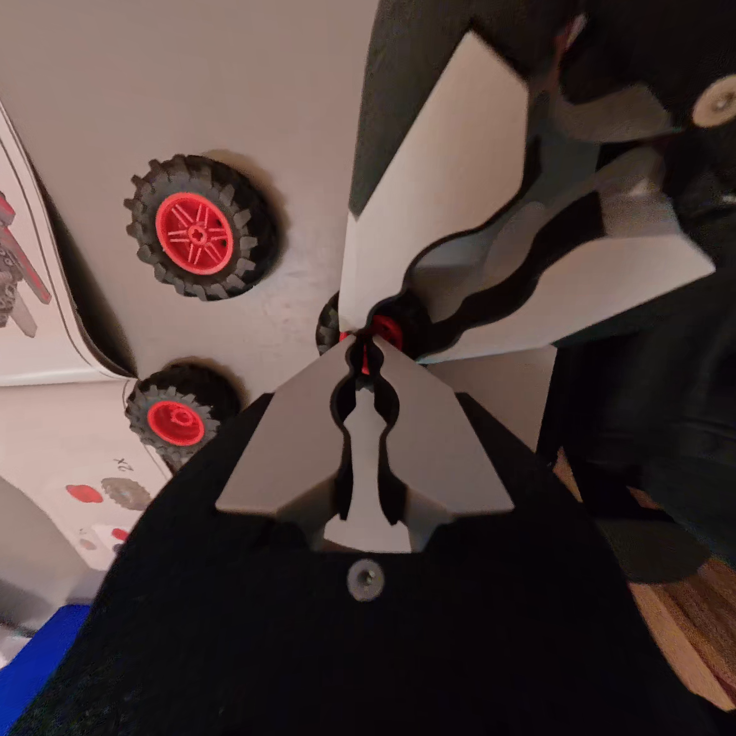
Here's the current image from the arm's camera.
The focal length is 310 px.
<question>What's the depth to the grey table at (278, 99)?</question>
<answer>Its depth is about 12.3 cm.</answer>
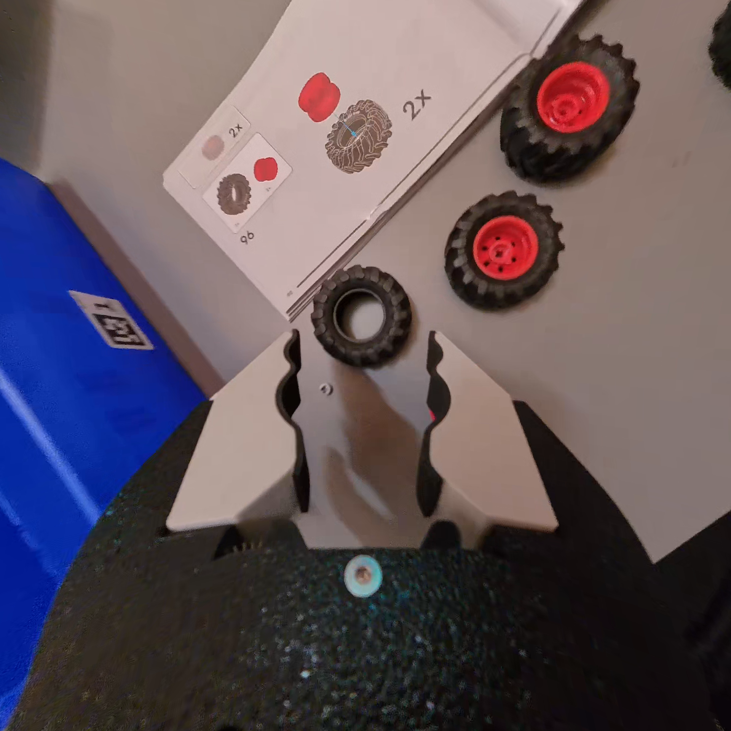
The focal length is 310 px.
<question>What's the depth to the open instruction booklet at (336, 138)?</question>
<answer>Its depth is about 18.1 cm.</answer>
